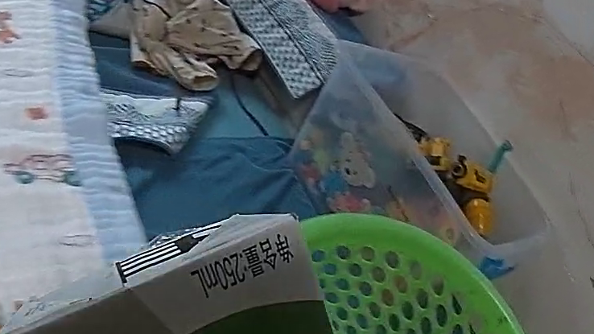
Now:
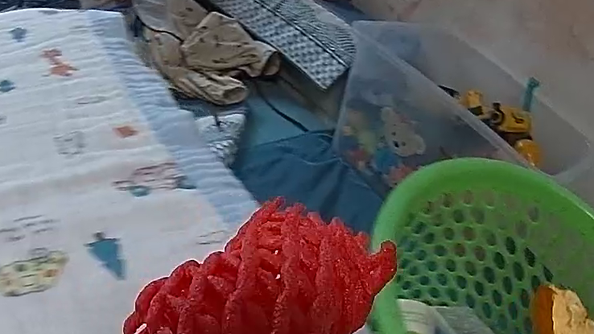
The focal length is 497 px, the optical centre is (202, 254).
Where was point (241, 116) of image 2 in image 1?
[204, 105]
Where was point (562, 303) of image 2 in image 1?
moved
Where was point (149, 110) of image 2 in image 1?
[67, 96]
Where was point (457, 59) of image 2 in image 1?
[438, 103]
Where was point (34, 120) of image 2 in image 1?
out of view
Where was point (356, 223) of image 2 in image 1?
hidden
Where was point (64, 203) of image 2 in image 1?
out of view
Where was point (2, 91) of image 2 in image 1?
out of view
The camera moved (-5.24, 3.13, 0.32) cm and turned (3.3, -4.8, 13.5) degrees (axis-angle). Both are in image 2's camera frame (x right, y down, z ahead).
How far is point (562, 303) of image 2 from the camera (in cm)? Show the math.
Match in image 1: it moved, so can't triangulate
Depth ≈ 19.1 cm
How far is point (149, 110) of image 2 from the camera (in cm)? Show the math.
Match in image 1: (67, 96)
Lens distortion: too large to triangulate
Depth ≈ 35.3 cm
